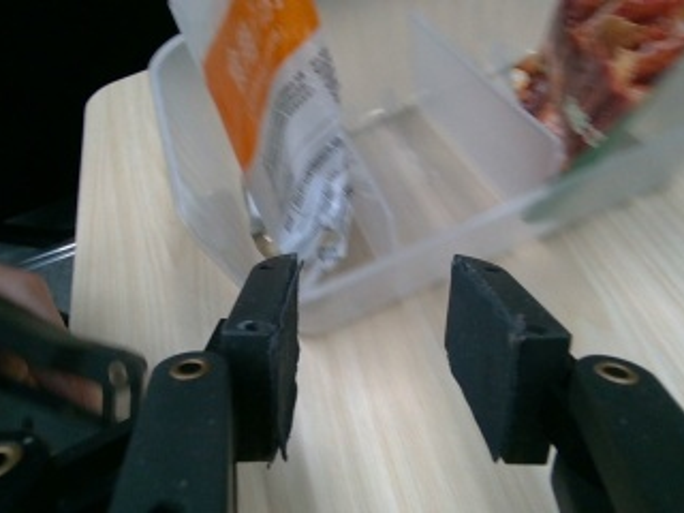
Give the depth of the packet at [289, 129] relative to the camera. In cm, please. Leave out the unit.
18.7
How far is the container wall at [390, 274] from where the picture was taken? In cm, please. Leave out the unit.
19.4
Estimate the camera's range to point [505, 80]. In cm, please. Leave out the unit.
30.0
